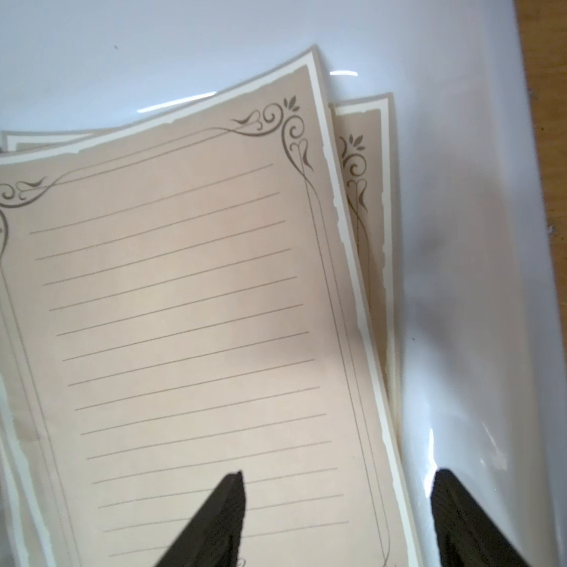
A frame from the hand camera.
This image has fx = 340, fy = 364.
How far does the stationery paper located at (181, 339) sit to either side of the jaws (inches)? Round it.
Just about 3 inches to the left.
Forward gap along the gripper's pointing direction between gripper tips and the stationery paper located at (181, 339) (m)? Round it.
About 0.07 meters.
